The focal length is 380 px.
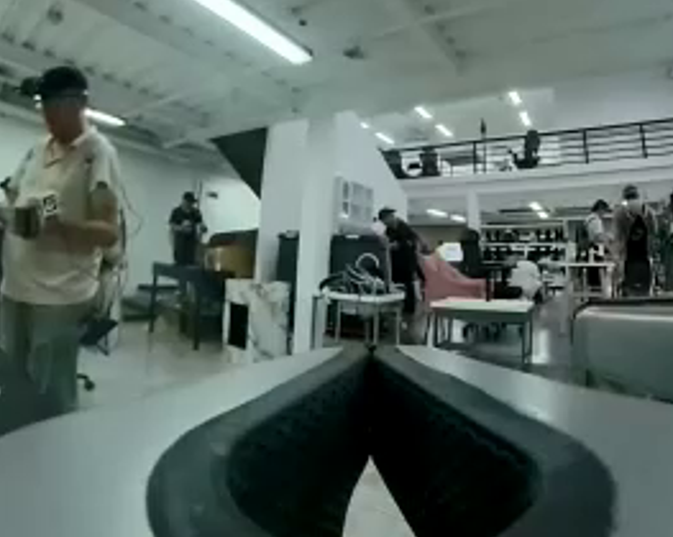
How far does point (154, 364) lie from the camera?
337.9 cm

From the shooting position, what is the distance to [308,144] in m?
3.879

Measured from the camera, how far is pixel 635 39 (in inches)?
85.99

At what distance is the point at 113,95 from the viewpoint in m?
3.791

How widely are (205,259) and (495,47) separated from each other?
376.9cm

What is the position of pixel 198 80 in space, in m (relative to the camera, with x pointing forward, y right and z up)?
(3.654, -1.517, 1.924)

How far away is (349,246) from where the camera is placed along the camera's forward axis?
3.798 m

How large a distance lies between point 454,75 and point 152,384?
358.9 centimetres

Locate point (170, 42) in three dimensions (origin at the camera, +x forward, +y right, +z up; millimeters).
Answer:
(2672, -1420, 1776)

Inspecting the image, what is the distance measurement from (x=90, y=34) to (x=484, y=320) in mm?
4095

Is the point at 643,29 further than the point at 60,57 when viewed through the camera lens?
No

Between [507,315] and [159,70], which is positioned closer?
[507,315]

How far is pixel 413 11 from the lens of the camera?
2100mm

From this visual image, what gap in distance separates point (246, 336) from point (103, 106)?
296.9 centimetres

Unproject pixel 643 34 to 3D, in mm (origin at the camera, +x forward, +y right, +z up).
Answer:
(2124, 2468, 1712)

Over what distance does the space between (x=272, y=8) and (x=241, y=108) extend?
2035 mm

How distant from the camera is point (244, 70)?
3.305m

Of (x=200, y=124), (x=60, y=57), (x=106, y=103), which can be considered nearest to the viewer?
(x=60, y=57)

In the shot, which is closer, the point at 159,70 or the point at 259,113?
the point at 159,70

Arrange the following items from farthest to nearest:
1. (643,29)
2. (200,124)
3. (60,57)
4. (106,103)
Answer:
1. (200,124)
2. (106,103)
3. (60,57)
4. (643,29)

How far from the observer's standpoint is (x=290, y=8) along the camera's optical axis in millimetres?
2371

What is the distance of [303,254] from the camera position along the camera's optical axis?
385.2 cm

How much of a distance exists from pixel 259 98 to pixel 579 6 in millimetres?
3315
